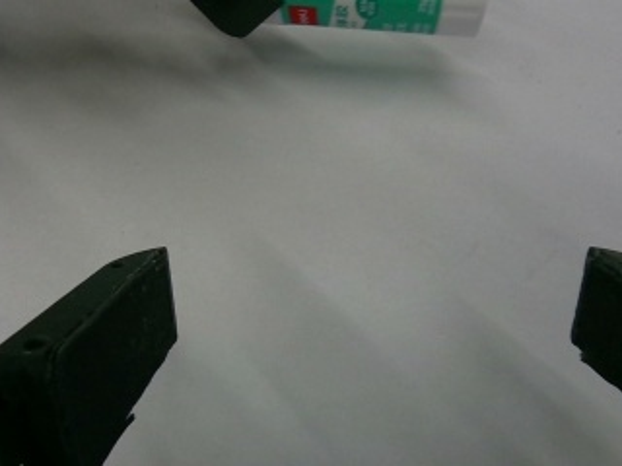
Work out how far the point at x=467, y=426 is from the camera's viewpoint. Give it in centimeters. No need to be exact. 11 cm
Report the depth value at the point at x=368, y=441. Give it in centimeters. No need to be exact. 11 cm
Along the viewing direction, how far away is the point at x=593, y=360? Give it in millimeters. 80 mm
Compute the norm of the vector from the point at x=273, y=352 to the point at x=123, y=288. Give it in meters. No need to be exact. 0.06 m
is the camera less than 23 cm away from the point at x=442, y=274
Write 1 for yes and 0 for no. 1
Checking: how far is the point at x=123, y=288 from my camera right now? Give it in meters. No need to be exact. 0.07 m
